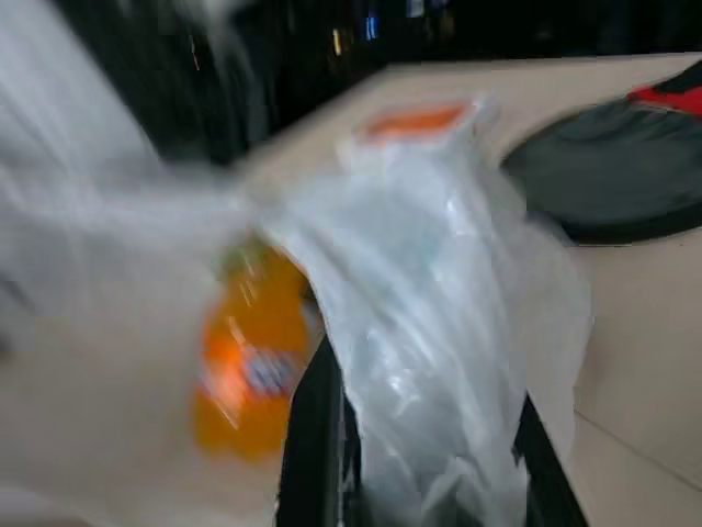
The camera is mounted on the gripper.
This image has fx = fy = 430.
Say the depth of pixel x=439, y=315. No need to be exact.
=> 6 cm.
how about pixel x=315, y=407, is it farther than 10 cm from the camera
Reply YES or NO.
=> NO.
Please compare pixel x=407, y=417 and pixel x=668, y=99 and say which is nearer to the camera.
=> Pixel x=407, y=417.
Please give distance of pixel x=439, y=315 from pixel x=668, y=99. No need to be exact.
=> 37 cm.
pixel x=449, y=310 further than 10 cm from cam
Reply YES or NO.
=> NO.
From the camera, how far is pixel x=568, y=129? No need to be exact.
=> 35 cm.
